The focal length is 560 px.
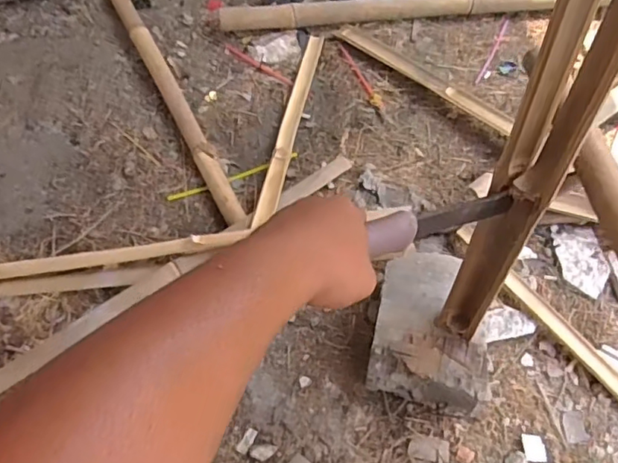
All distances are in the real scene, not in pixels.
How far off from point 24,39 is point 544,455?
1.181 meters

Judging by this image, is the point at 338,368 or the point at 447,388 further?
the point at 338,368

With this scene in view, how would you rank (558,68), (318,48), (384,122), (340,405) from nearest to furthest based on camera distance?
(558,68)
(340,405)
(384,122)
(318,48)

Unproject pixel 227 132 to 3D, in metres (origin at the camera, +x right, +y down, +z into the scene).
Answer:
(-0.148, -0.183, 1.051)

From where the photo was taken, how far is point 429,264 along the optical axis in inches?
31.25

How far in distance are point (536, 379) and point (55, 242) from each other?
769mm

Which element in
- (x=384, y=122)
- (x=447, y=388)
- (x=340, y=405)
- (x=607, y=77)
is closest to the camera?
(x=607, y=77)

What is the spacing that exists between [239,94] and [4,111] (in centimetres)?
41.9

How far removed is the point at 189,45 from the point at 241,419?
2.482 ft

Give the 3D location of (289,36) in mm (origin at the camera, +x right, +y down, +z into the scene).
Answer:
(-38, -400, 1165)

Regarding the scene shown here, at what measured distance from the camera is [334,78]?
3.621ft

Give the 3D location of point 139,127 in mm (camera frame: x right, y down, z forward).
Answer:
(-309, -191, 1051)

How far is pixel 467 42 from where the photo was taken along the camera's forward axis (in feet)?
3.769

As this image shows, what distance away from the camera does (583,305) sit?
84.7 cm

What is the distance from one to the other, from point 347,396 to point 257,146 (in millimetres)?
482

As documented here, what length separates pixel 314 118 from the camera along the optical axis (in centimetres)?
105.0

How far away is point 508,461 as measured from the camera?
2.399ft

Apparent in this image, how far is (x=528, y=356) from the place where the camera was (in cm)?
80.8

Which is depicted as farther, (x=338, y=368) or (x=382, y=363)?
(x=338, y=368)

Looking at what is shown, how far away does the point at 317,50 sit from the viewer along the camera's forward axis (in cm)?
114.1

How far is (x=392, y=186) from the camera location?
96.9 cm

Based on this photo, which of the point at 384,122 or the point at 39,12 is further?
the point at 39,12

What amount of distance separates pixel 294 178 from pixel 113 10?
0.554m
